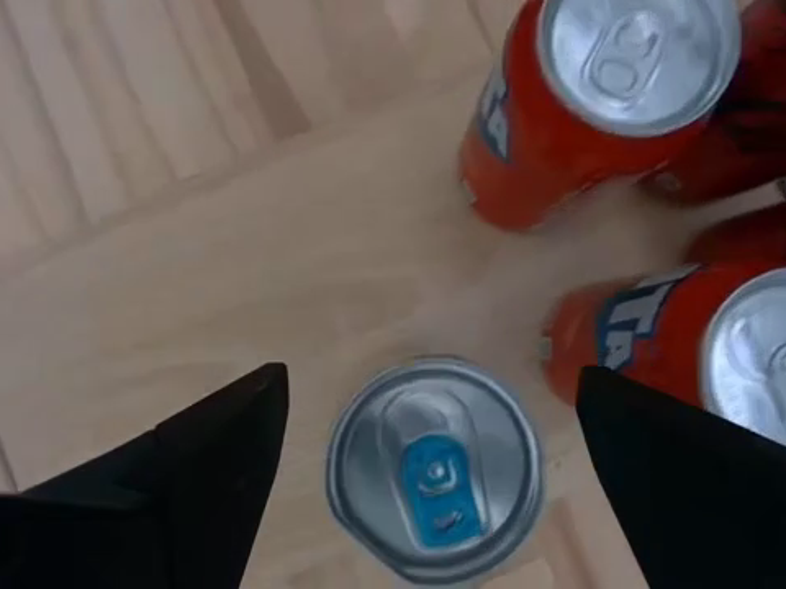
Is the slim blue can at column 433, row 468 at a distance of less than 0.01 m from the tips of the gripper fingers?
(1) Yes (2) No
2
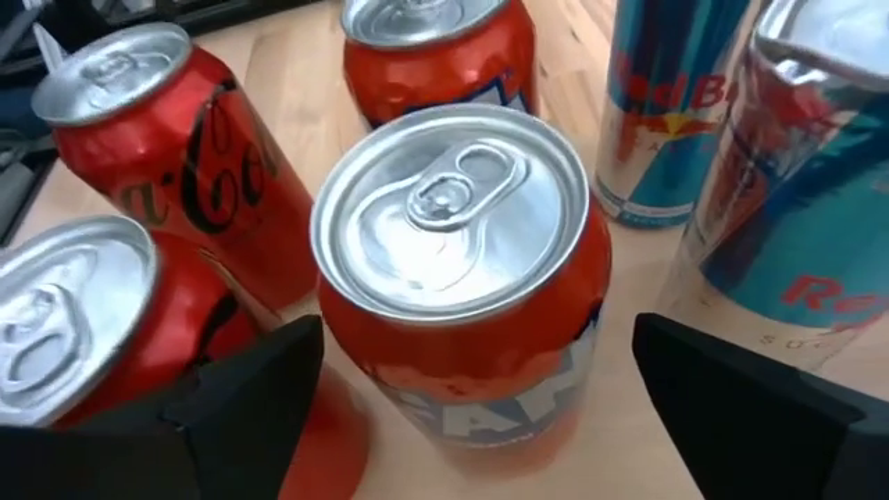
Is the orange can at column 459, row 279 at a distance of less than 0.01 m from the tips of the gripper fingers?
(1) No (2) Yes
1
